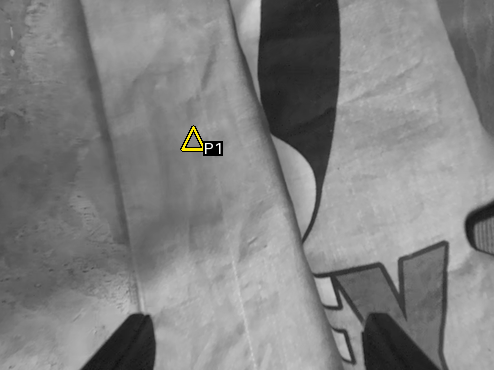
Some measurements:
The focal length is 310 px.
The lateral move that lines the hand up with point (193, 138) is 3.2 cm to the left.
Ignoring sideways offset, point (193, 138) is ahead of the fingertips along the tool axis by 7.5 cm.
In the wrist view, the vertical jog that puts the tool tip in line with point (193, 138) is 2.3 cm up.
